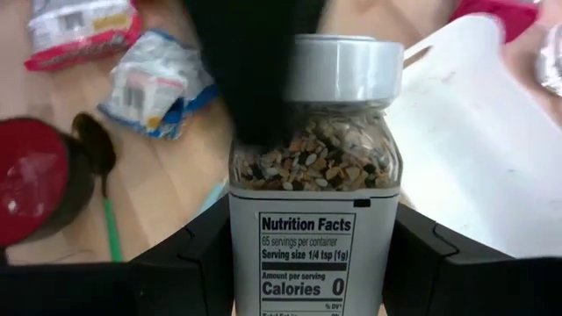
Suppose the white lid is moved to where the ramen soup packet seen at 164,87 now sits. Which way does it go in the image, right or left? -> Left.
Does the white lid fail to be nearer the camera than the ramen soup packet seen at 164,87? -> No.
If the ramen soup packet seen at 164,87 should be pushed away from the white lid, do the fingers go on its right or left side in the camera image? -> Right.
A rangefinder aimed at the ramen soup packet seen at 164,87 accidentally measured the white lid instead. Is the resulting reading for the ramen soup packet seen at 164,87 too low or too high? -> Too low.
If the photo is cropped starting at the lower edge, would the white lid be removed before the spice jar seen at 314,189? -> No.
